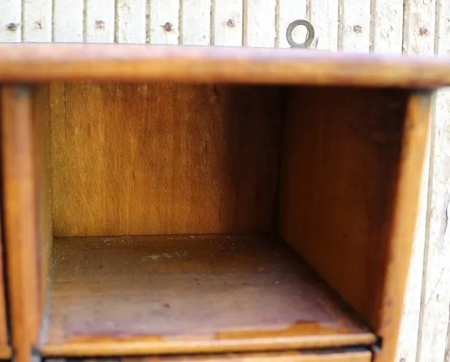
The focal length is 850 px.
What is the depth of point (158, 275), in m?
0.484
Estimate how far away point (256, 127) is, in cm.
57.1
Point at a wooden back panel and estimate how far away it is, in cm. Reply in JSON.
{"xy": [164, 158], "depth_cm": 56.0}
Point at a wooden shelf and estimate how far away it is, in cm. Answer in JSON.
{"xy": [189, 298], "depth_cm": 45.4}
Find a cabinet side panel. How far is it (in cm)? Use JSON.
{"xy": [355, 193], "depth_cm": 44.8}
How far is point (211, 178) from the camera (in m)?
0.569
